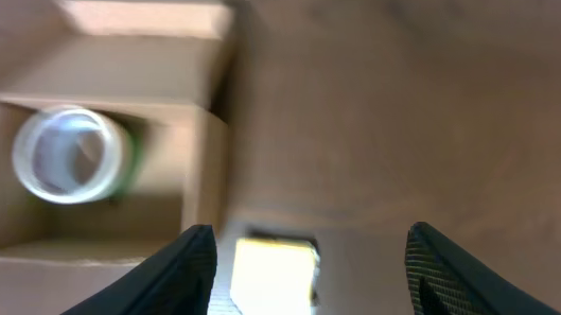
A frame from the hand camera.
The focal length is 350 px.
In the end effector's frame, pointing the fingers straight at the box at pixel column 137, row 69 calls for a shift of 7.0 inches left and 1.0 inches down.
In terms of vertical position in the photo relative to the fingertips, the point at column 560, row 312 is further down.
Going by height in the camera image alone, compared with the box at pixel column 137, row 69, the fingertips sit lower.
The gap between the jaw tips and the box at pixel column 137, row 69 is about 12.7 inches.
